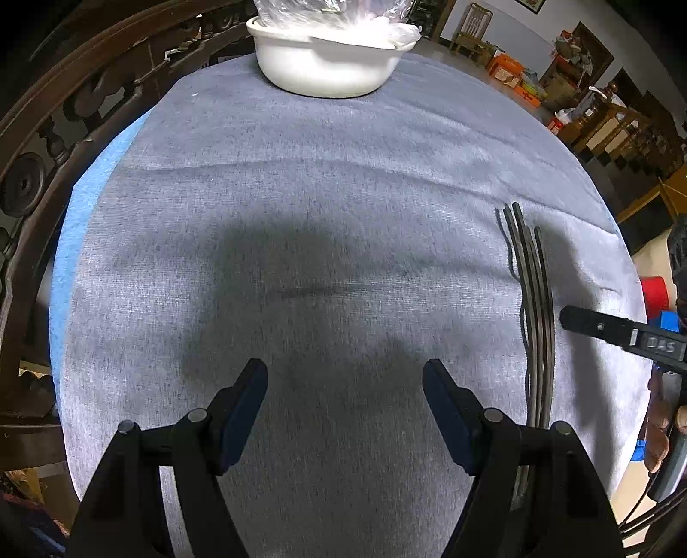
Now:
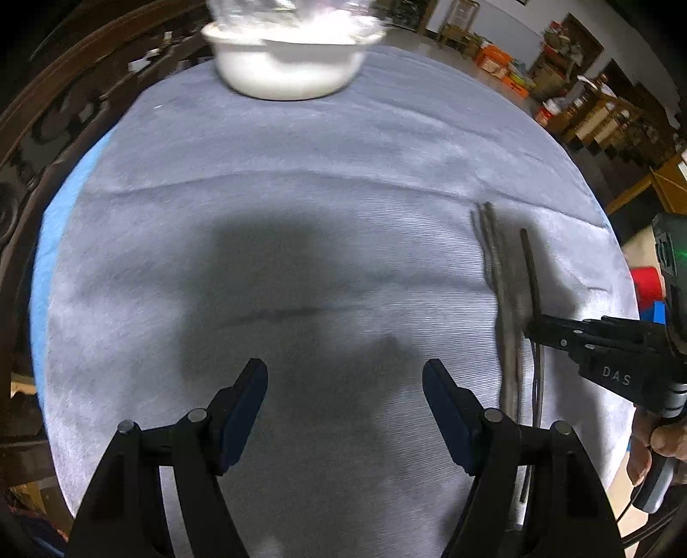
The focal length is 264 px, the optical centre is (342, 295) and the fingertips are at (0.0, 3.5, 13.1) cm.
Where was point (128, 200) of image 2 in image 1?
[167, 178]
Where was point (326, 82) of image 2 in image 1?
[364, 82]
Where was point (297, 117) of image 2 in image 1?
[335, 113]
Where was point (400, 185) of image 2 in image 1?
[433, 181]
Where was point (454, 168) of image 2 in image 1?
[480, 169]
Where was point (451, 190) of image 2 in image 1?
[478, 189]
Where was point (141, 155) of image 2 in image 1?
[179, 137]
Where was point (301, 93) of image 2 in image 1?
[339, 91]
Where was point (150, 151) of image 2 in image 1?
[188, 134]
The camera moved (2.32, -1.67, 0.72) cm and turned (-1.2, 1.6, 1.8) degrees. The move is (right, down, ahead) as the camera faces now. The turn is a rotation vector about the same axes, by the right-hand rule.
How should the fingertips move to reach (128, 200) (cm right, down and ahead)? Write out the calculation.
In image 1: (167, 178)
Lens distortion: noticeable, but triangulation still works here
Without the rotation = (167, 178) rotated by (1.2, -1.6, -1.8) degrees = (151, 175)
Disparity in y = 175 - 200 = -25 px
Pixels from centre = 175 - 295 = -120 px
Depth = (focal length × move down - pixels from centre × move ahead) / disparity = (264 × (-1.67) - (-120) × 0.72) / (-25) = (-440.88 - (-86.4)) / (-25) = -354.48 / (-25) = 14.2 cm
Right of the camera ≈ -16.4 cm
Down from the camera ≈ -7.2 cm
Offset = (right, down, depth) - fingertips = (-16.4, -7.2, 14.2) - (0.0, 3.5, 13.1) = (-16.4, -10.7, 1.1) cm
If I closed now, would that point be between the fingertips? no
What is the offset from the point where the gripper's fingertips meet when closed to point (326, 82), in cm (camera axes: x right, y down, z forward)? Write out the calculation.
In image 1: (364, 82)
Lens distortion: too large to triangulate
Estimated depth ≈ 19.7 cm
Right of the camera ≈ -1.6 cm
Down from the camera ≈ -21.0 cm
Offset = (right, down, depth) - fingertips = (-1.6, -21.0, 19.7) - (0.0, 3.5, 13.1) = (-1.6, -24.5, 6.6) cm
If I closed now, would that point be between the fingertips? no
